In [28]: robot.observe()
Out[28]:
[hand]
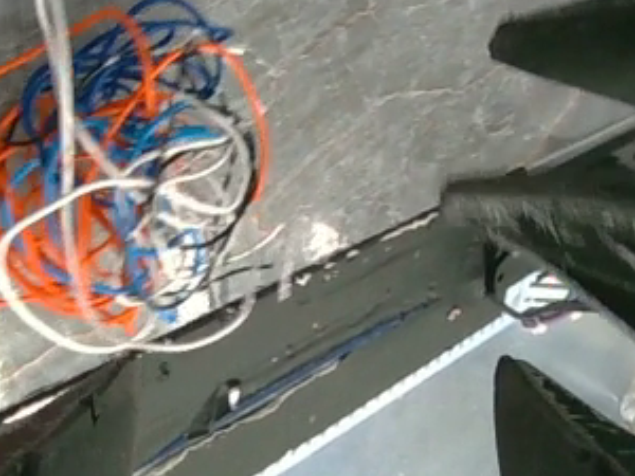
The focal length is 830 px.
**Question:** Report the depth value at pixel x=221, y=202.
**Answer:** Approx. 31.1 centimeters.

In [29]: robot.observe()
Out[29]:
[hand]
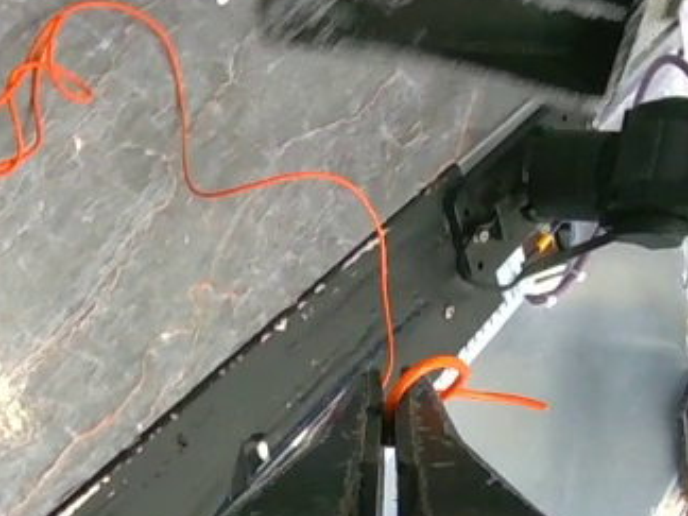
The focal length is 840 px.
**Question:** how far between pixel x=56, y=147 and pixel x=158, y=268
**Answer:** Approx. 6.9 centimeters.

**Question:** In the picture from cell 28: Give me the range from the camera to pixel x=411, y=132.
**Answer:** Approx. 39.1 centimeters.

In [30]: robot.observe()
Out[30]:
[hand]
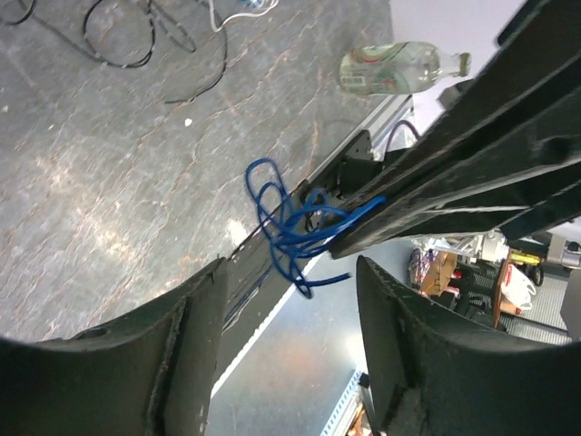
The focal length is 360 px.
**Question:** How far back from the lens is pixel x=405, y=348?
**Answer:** Approx. 8.3 centimeters.

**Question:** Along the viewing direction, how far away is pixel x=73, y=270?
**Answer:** Approx. 27.0 centimeters.

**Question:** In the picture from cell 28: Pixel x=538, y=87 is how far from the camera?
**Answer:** Approx. 45.5 centimeters.

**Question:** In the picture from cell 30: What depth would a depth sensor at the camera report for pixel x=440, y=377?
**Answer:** Approx. 6.3 centimeters.

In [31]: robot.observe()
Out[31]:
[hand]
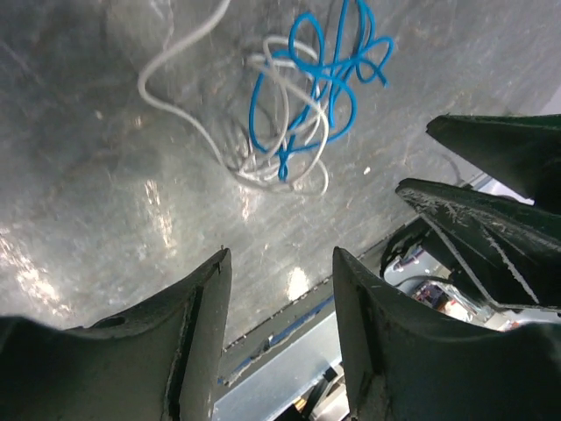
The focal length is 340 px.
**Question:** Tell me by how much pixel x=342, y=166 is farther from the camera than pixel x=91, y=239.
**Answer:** Approx. 9.7 centimeters.

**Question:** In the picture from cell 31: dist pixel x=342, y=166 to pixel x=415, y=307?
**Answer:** Approx. 16.1 centimeters.

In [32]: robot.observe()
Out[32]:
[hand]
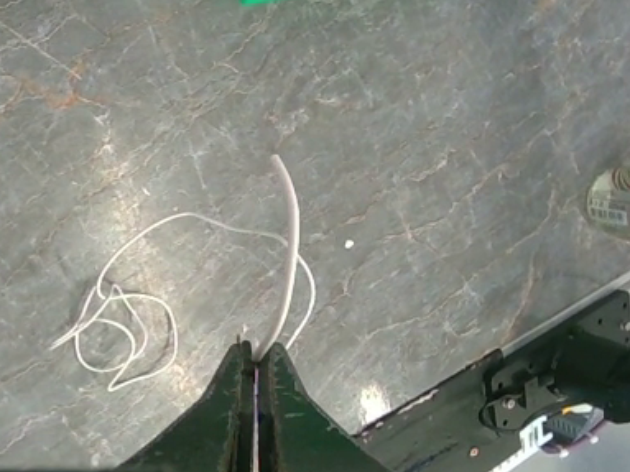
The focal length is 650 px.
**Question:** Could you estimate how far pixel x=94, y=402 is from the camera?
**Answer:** Approx. 38.0 centimeters.

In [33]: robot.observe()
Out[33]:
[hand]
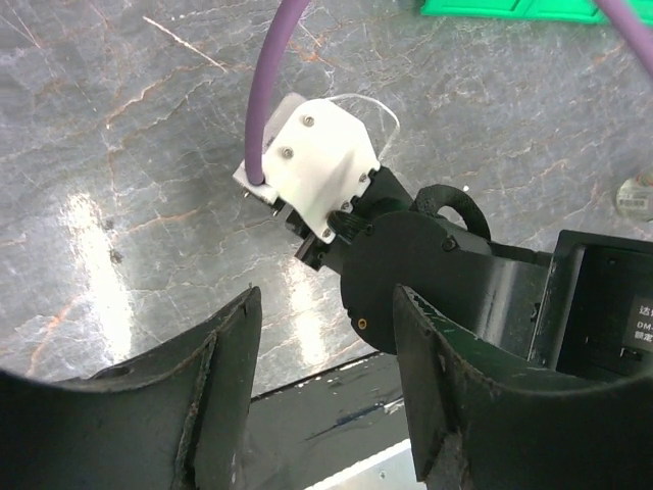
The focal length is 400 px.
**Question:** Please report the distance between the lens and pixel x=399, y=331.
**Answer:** Approx. 13.5 centimeters.

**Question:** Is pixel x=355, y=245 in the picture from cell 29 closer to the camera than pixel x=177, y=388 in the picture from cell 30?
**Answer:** No.

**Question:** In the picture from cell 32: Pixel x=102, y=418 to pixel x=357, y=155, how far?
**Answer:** Approx. 24.6 centimeters.

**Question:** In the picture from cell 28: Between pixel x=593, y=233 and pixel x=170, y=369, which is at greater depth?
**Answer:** Pixel x=170, y=369.

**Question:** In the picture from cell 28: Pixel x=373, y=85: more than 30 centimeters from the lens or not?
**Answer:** Yes.

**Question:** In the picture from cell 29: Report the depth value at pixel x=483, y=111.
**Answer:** Approx. 54.6 centimeters.

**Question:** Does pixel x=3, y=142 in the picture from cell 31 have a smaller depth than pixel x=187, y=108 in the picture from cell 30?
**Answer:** Yes.

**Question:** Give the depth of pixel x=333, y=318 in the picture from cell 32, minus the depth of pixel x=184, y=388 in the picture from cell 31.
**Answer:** 39.3 centimeters.

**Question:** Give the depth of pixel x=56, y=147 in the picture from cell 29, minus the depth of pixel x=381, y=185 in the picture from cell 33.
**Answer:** 8.5 centimeters.

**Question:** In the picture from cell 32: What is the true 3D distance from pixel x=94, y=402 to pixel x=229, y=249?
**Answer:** Approx. 12.7 centimeters.

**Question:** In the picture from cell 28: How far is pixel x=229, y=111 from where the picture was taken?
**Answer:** Approx. 30.4 centimeters.

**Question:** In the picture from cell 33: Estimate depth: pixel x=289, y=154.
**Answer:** Approx. 19.9 centimeters.

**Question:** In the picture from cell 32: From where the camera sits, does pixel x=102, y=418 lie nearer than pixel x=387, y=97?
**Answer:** Yes.

